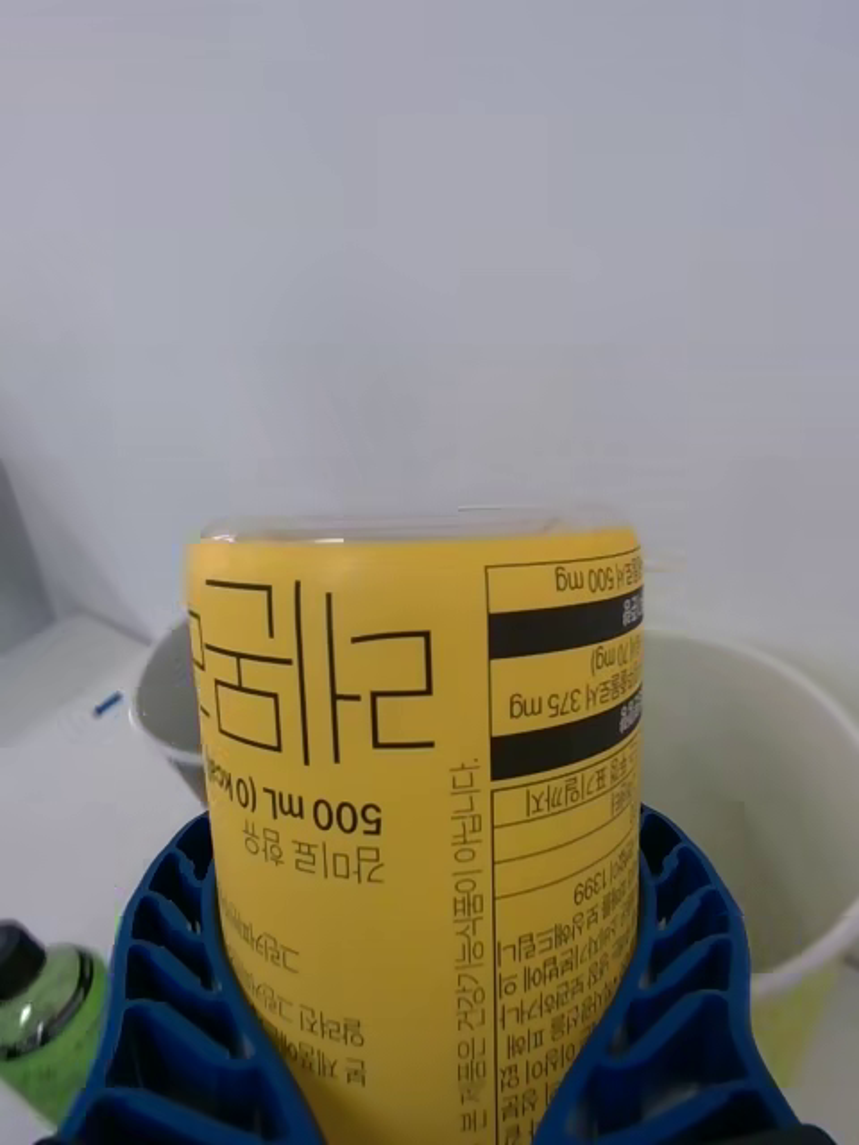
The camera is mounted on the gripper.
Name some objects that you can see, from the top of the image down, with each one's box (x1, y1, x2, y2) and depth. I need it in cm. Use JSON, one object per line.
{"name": "white bucket", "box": [131, 623, 206, 803], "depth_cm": 46.6}
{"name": "white bucket", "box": [642, 630, 859, 1084], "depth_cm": 36.7}
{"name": "green bottle", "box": [0, 921, 107, 1125], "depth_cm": 34.1}

